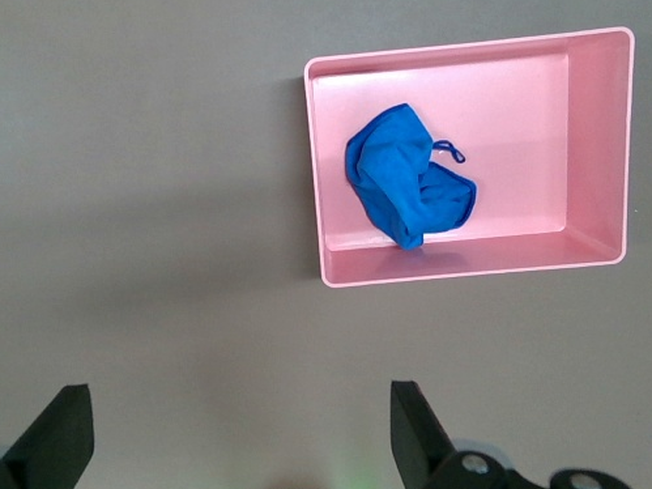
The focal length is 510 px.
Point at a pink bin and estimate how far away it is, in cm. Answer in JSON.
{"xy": [599, 140], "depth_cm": 54.5}
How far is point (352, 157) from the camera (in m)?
0.604
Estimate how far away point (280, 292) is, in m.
0.656
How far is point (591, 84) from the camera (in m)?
0.548
